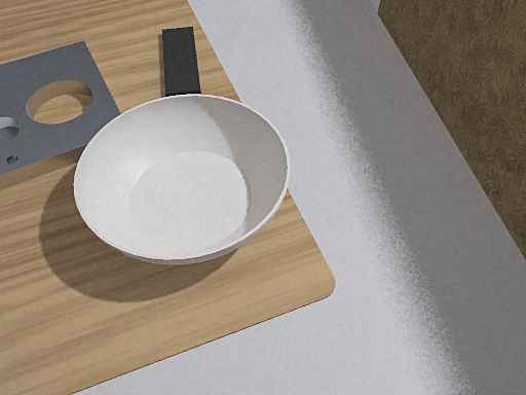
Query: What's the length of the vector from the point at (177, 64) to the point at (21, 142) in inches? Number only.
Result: 5.6
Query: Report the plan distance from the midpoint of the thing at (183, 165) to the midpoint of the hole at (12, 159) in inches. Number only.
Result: 5.0
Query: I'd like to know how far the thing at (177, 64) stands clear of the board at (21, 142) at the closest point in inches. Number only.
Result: 1.5
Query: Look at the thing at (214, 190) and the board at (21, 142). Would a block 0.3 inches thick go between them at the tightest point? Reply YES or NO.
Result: YES.
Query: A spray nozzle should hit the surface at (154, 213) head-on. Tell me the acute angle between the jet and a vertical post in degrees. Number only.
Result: 0
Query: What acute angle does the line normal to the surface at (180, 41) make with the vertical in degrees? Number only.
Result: 0
